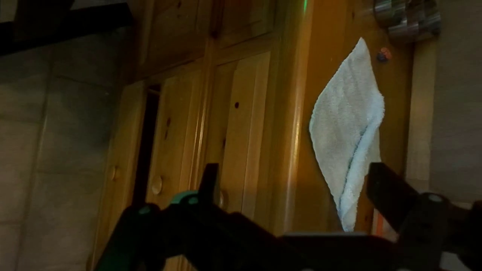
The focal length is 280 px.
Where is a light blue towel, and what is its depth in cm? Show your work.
Position in the image: (340, 116)
Endpoints: (338, 218), (352, 50)
Size in the image = sqrt((352 - 338)^2 + (218 - 50)^2) = 169 px
Real size: about 25.1 cm
Depth = focal length * real size / size in the image = 280 * 25.1 / 169 = 41.6 cm
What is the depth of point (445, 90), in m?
0.56
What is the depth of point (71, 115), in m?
0.92
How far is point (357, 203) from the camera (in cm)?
41.1
